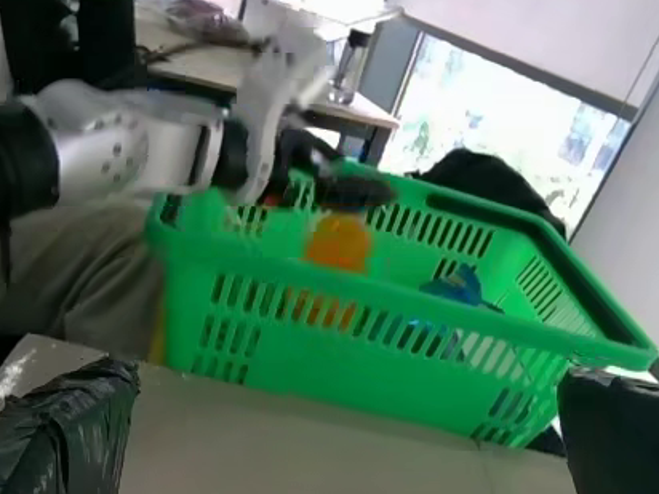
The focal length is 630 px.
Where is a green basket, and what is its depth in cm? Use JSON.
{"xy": [407, 354], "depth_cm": 49.2}
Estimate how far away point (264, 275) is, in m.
0.442
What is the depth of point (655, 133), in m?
1.084
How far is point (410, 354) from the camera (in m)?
0.492
